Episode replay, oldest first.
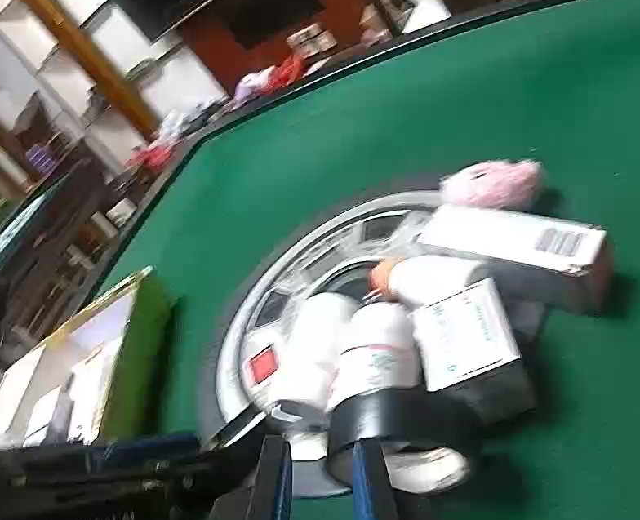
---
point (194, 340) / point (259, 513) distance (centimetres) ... 29
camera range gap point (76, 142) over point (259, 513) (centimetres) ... 305
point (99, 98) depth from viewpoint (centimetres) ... 282
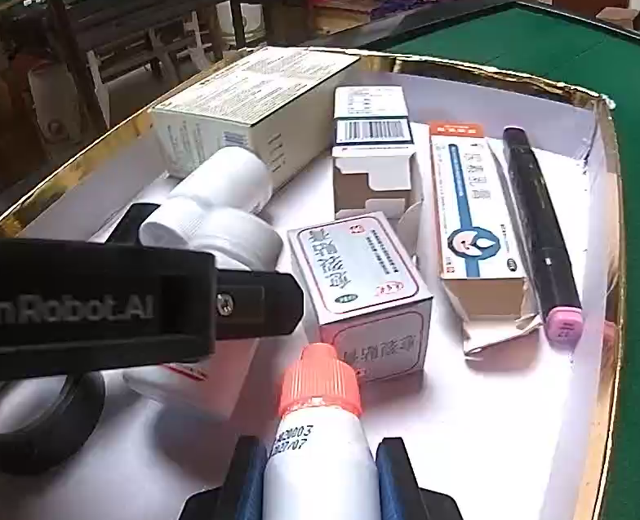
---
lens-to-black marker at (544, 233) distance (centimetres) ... 19
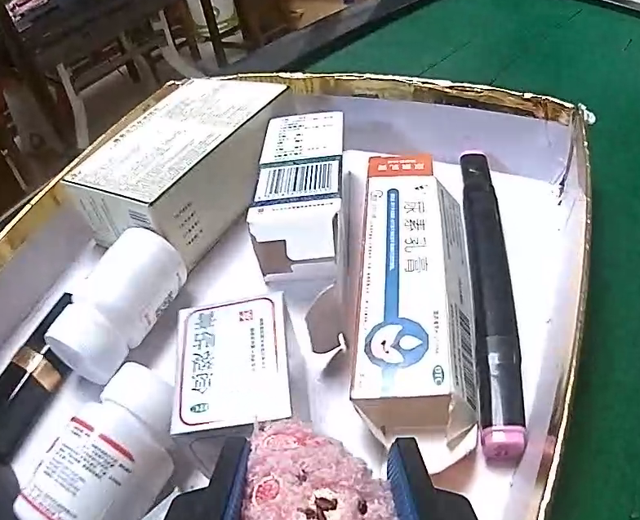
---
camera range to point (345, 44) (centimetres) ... 38
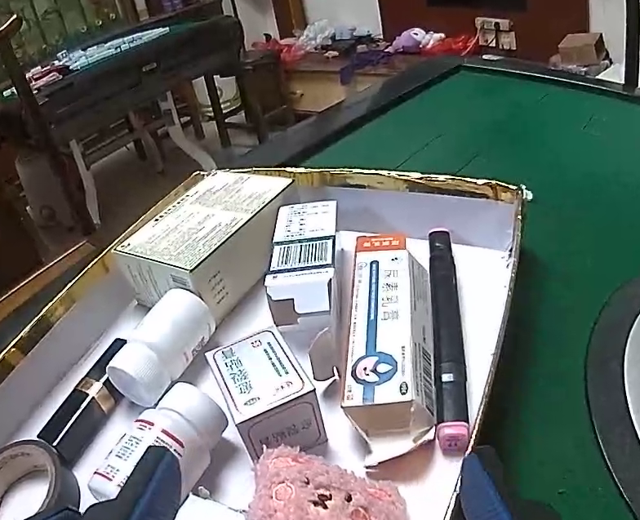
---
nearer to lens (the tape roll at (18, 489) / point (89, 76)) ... tape roll at (18, 489)
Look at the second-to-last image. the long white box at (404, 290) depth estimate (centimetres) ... 16
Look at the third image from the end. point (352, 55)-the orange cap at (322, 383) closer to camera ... orange cap at (322, 383)
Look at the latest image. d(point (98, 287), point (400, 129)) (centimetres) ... 31
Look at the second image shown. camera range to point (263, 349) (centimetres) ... 17
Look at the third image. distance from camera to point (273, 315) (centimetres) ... 15
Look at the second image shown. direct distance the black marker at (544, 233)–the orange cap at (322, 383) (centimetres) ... 12
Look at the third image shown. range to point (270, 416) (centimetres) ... 12
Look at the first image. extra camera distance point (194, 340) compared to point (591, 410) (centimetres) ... 20
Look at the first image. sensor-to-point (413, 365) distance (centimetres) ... 20
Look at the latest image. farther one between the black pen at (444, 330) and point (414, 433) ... black pen at (444, 330)
